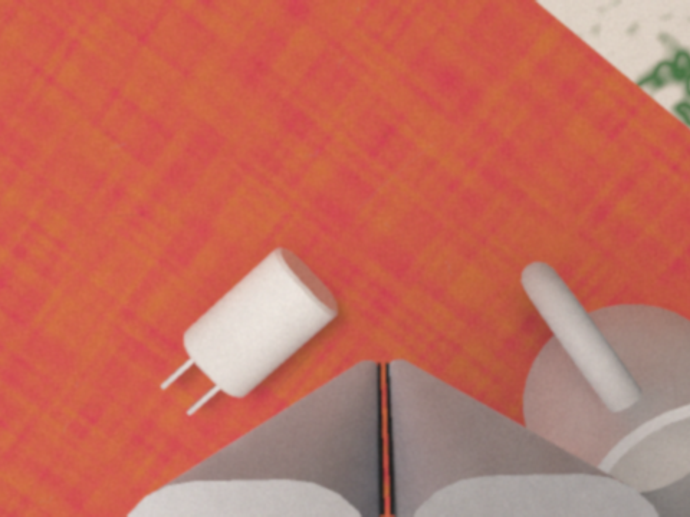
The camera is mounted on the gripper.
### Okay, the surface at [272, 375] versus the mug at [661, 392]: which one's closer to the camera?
mug at [661, 392]

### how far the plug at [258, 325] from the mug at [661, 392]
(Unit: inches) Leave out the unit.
4.8

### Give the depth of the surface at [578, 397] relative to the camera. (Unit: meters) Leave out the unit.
0.228

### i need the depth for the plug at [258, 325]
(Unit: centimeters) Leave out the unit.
25.8

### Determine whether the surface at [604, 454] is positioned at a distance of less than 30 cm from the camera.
Yep.

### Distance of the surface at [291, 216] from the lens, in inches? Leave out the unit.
10.7

